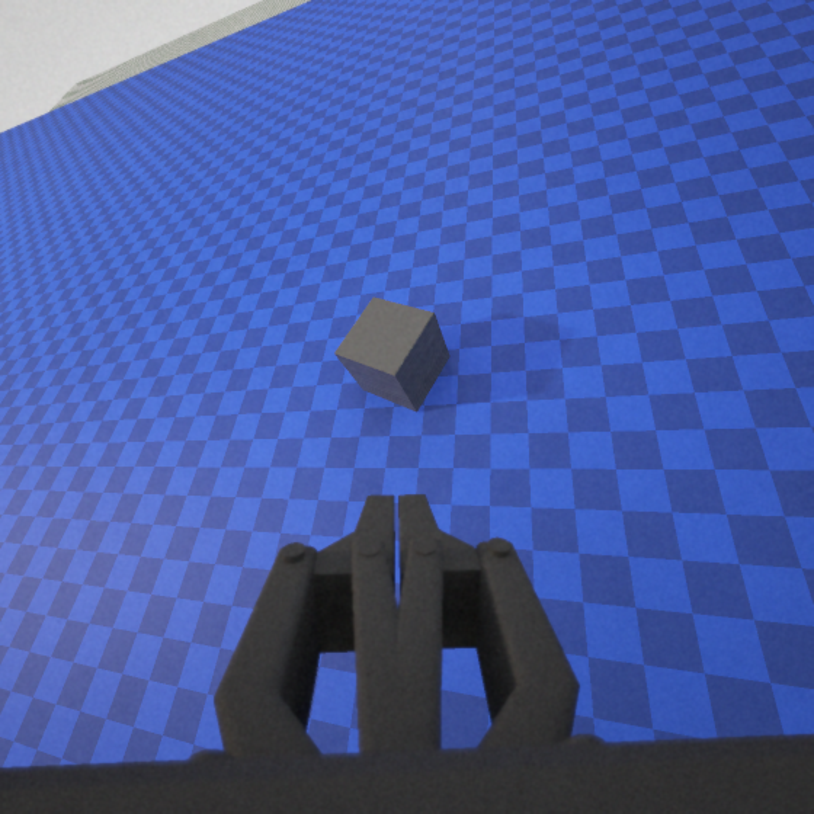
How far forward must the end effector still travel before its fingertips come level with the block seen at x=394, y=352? Approximately 9.7 centimetres.
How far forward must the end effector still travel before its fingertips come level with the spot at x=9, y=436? Approximately 22.2 centimetres.
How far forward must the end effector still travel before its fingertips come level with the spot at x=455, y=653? Approximately 2.9 centimetres.
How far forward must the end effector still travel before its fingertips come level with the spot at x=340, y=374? Approximately 15.1 centimetres.
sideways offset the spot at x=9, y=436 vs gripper Something like 32.4 centimetres to the left.
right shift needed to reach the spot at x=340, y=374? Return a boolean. False
